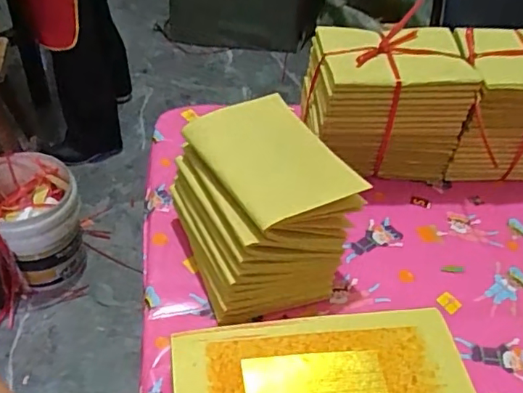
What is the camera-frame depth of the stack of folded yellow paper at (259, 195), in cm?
52.9
